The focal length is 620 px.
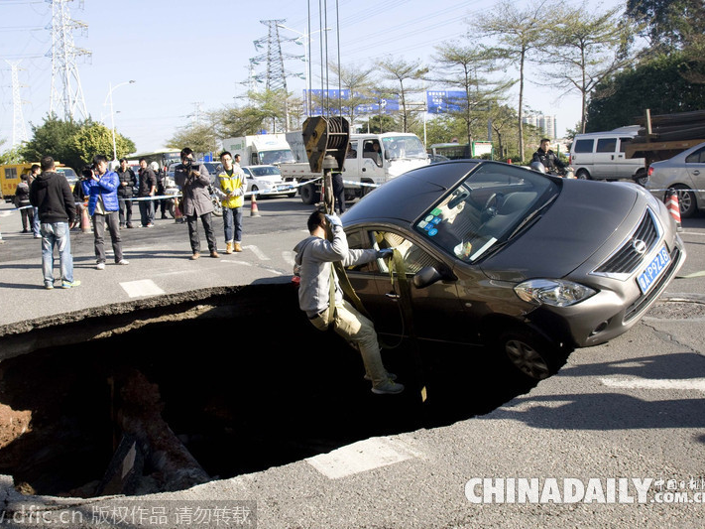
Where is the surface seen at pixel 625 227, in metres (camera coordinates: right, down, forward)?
(2.18, -0.29, 5.02)

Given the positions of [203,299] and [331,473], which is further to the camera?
[203,299]

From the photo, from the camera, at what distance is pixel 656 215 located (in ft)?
18.1

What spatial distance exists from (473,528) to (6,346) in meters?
5.39

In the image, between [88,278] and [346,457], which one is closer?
[346,457]

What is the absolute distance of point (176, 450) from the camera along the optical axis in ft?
21.7

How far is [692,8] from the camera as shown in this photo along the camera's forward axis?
31.8 meters

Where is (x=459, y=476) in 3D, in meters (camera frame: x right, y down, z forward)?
(0.53, 1.04, 3.08)

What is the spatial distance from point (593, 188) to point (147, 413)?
5.44m

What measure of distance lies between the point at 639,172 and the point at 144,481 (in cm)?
1801

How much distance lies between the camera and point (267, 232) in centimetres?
1455

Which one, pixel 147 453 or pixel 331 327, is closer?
pixel 331 327

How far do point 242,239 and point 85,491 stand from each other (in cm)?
762

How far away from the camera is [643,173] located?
1914cm

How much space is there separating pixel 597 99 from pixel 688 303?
34.2 m

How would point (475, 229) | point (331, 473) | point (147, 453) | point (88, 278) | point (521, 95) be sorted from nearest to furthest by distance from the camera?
point (331, 473) → point (475, 229) → point (147, 453) → point (88, 278) → point (521, 95)

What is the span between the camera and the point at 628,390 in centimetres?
401

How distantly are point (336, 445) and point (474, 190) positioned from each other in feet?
10.3

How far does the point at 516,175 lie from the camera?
20.1 ft

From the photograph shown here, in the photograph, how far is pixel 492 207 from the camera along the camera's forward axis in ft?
18.3

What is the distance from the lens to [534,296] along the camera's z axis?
447 centimetres

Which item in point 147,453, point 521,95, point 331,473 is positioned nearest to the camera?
point 331,473

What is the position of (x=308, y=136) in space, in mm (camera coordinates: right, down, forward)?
(-504, -1477, 7200)
